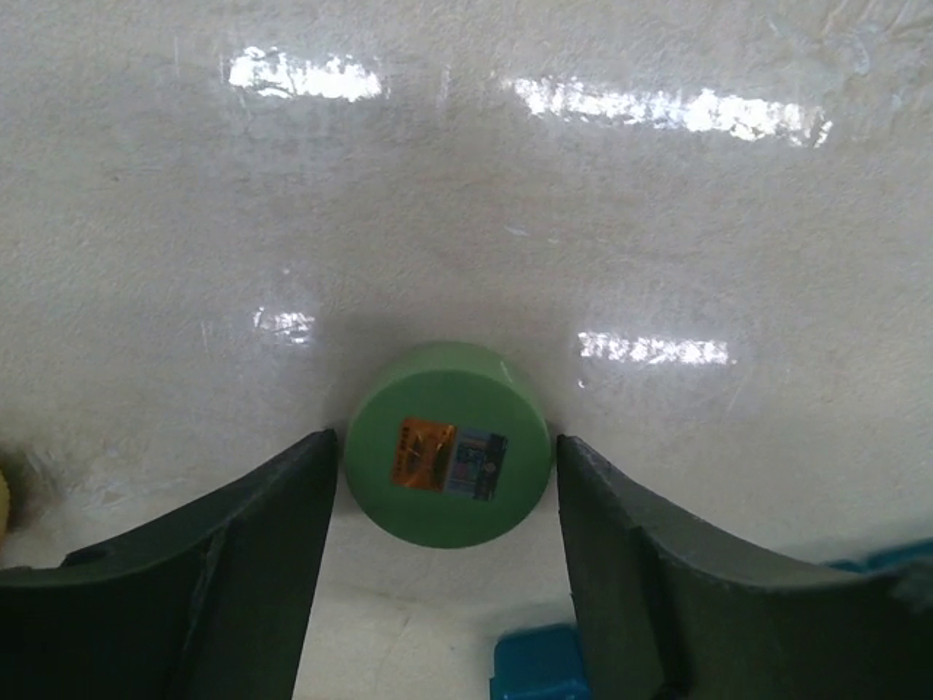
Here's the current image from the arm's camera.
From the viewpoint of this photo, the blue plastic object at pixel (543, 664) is 16.1 cm away.
